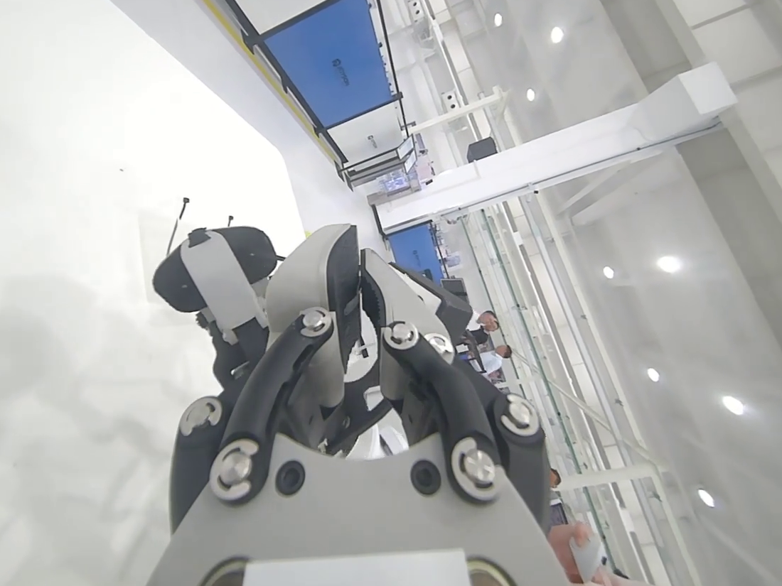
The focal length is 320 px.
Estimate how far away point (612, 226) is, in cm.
402.1
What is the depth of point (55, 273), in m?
0.223
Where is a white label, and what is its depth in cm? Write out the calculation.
Position in the image: (421, 568)
Endpoints: (244, 576), (468, 576)
Apparent size = 468 - 244 = 224 px
Actual size: about 3.5 cm
Distance from the camera = focal length * actual size / apparent size = 320 * 3.5 / 224 = 5.0 cm
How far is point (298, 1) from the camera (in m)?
1.972
